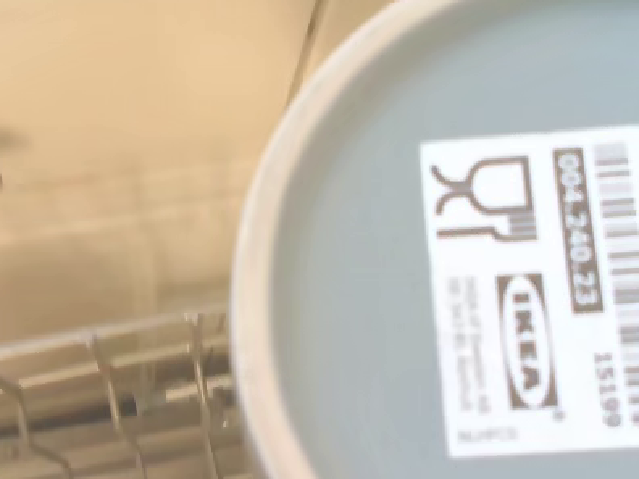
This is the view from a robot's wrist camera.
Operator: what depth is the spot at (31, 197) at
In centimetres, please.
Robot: Around 38 centimetres
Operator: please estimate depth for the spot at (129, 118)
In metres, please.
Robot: Around 0.33 metres
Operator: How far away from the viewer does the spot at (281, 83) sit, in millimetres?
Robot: Around 331 millimetres
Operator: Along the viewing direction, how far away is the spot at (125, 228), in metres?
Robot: Around 0.44 metres
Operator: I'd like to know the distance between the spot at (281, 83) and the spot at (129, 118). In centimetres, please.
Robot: Around 5 centimetres
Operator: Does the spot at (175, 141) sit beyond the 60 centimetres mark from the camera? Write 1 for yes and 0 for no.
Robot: 0
